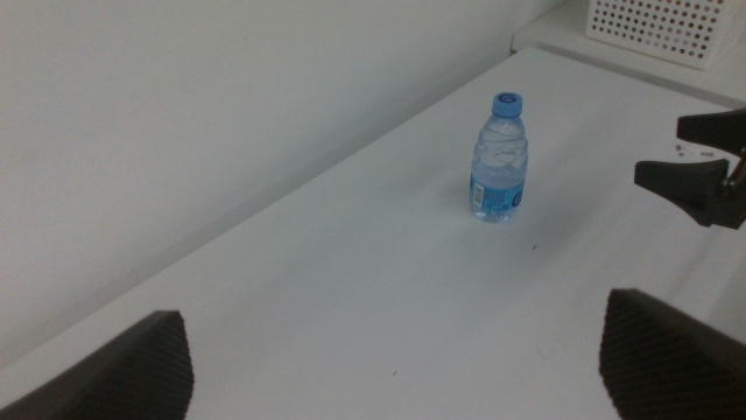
Find the true width of the bottle.
Options: 12 centimetres | 6 centimetres
6 centimetres

Figure out the length of the bottle.
Options: 9 centimetres | 16 centimetres
16 centimetres

What's the 3D distance the bottle seen at (501, 149) to the white perforated basket seen at (682, 30)?
Options: 174 centimetres | 91 centimetres | 47 centimetres | 335 centimetres
47 centimetres

Between the bottle and the white perforated basket, which is nearer the lens?
Options: the bottle | the white perforated basket
the bottle

